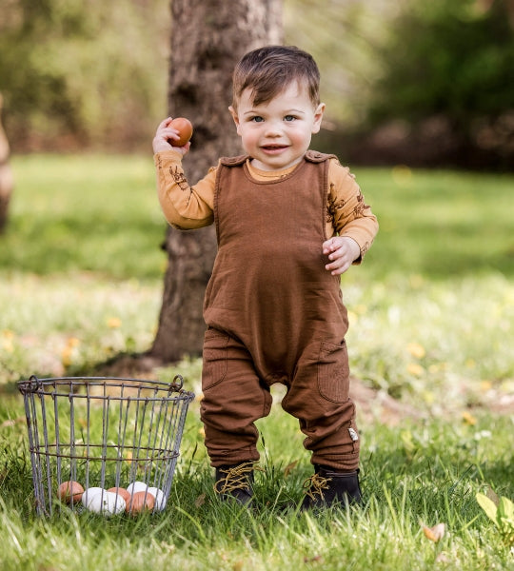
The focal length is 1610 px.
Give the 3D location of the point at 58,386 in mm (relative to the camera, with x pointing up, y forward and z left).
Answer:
(-452, 7181, 885)

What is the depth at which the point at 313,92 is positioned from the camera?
480cm

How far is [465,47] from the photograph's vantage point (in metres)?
40.2

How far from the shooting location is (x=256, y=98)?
469cm

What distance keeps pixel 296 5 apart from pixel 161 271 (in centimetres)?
1611

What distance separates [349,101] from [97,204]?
895 inches

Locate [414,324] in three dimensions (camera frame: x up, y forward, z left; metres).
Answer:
(-0.25, 10.25, -1.00)

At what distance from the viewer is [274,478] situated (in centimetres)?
517

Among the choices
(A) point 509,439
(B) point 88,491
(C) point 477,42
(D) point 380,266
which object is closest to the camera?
(B) point 88,491

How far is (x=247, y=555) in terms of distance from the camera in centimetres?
415

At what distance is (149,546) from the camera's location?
4.15 m

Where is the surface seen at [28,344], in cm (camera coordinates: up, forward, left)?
(-34, 919, 131)

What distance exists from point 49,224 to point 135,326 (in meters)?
7.75

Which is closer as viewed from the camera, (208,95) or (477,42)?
(208,95)

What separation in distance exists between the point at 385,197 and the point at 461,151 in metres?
16.6

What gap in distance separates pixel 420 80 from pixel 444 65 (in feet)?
7.94

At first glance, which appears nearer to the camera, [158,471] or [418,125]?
[158,471]

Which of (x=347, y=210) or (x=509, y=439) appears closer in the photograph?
(x=347, y=210)

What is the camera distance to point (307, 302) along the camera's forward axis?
4.88 m

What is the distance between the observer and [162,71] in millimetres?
30041

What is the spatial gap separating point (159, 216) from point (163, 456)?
13.6m

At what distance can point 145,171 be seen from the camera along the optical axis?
92.6ft

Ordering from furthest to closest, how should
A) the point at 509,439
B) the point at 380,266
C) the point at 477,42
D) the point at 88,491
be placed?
the point at 477,42, the point at 380,266, the point at 509,439, the point at 88,491
